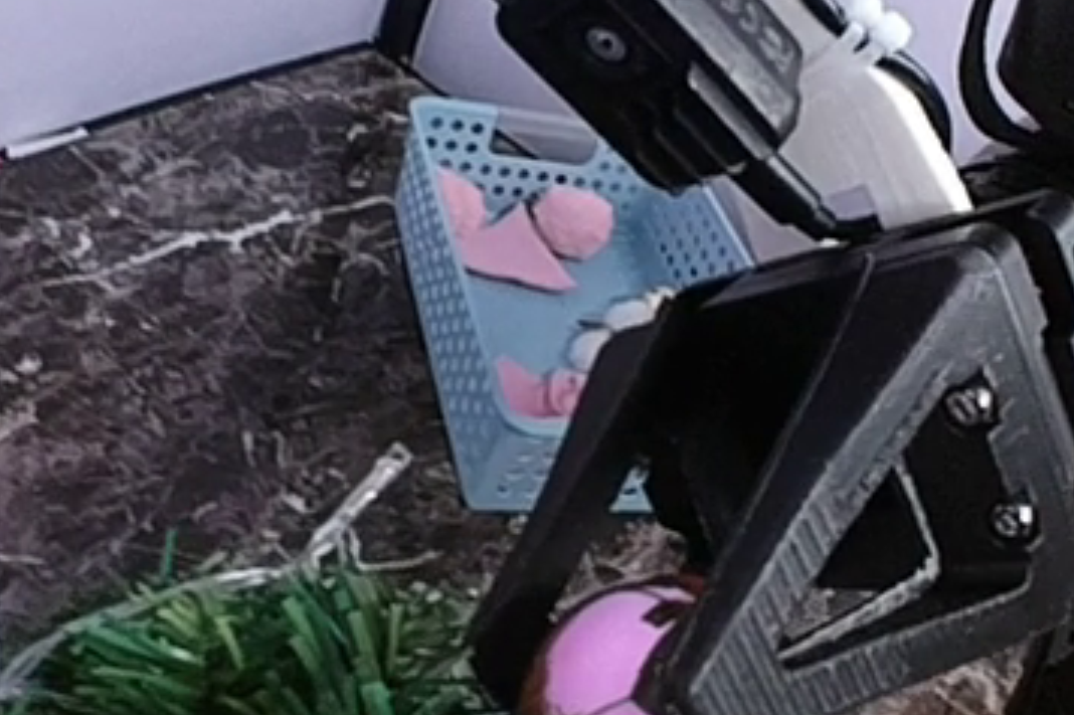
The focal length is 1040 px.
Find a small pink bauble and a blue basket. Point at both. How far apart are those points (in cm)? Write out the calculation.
Small pink bauble: pixel (568, 215), depth ~ 72.1 cm
Blue basket: pixel (671, 239), depth ~ 73.6 cm
Offset in the image plane ~ 7.6 cm
Depth offset = 73.6 - 72.1 = 1.5 cm
Straight-line distance = sqrt(offset in the image plane**2 + depth offset**2) = sqrt(7.6**2 + 1.5**2) = 7.7 cm
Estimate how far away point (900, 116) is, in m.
0.18
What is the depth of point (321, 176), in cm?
72.2
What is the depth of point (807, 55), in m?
0.18
